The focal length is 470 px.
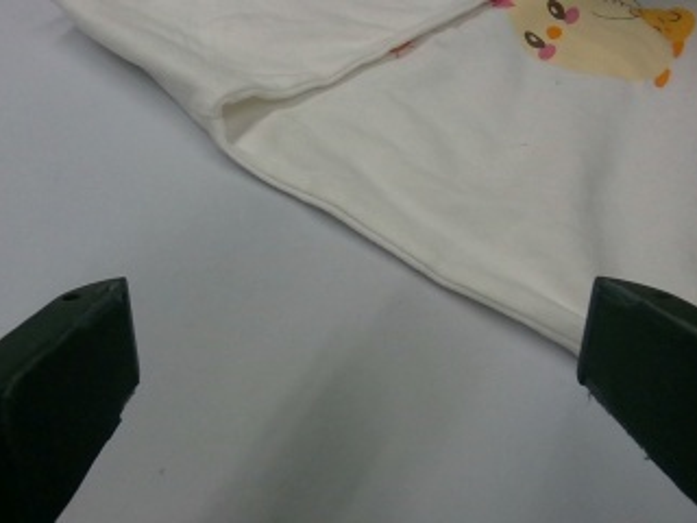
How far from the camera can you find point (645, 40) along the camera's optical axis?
0.27m

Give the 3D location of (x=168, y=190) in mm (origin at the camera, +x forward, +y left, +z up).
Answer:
(193, 76, 30)

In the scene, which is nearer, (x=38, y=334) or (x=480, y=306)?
(x=38, y=334)

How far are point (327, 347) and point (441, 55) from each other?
6.72 inches

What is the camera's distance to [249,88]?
0.21 m

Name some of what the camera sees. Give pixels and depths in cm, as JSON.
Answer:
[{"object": "shirt", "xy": [512, 186], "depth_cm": 20.5}]

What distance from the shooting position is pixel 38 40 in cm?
24.1

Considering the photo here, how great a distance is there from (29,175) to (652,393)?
0.736ft

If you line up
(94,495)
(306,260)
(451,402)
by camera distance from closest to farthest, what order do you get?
(94,495)
(451,402)
(306,260)

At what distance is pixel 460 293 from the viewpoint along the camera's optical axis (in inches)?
6.98

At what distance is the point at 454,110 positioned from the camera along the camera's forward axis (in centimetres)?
22.8

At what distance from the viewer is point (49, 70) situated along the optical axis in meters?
0.23

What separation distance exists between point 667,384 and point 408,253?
0.11 metres

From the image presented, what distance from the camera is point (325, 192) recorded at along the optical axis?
0.19 m

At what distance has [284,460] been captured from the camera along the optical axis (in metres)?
0.14

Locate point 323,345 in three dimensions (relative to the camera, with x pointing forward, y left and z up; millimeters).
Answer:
(163, 9, -29)

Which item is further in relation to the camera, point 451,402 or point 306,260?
point 306,260

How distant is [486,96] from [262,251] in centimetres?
13.7
